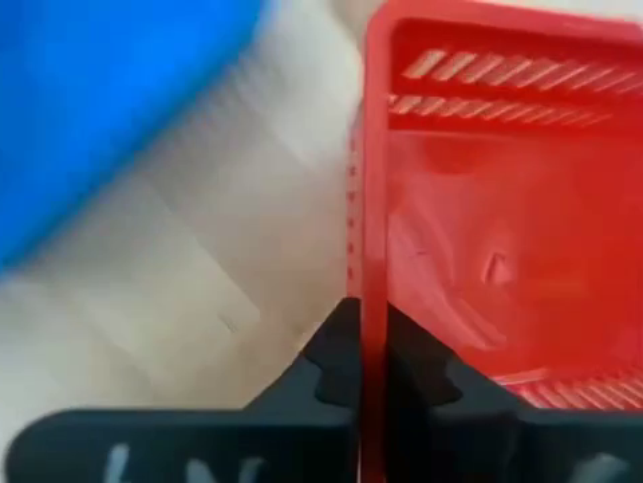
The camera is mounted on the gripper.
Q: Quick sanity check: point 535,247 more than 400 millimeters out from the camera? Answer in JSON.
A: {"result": false}
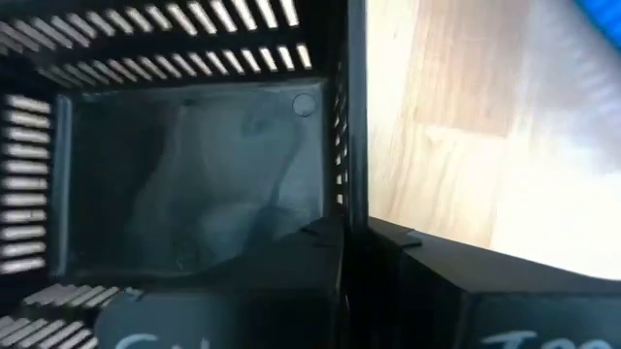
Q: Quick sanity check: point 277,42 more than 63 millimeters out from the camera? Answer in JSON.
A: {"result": true}
